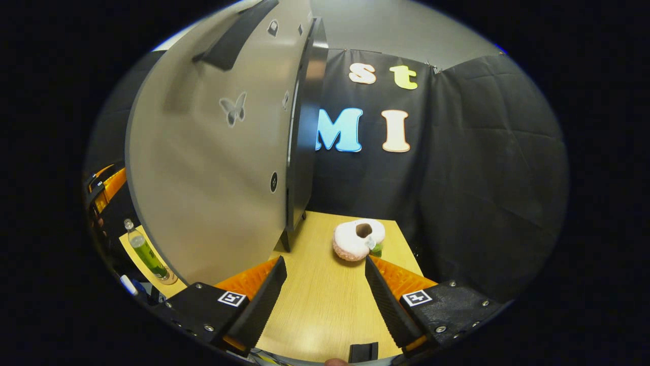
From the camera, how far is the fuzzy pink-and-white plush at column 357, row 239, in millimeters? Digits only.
459
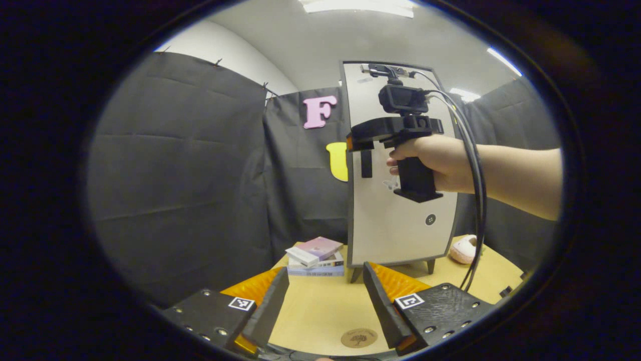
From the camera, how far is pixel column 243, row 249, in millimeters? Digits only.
858
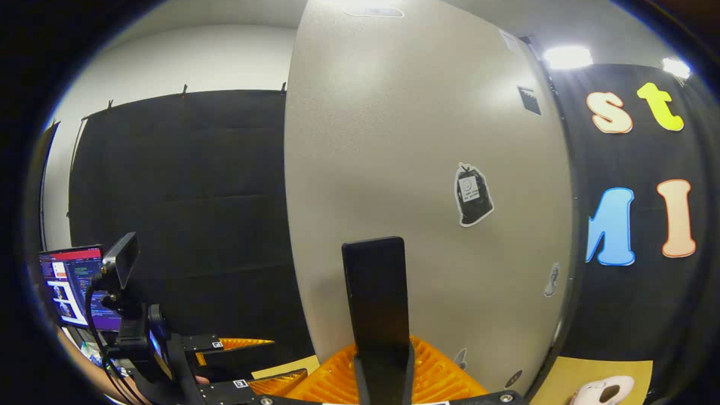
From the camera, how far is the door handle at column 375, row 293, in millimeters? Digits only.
101
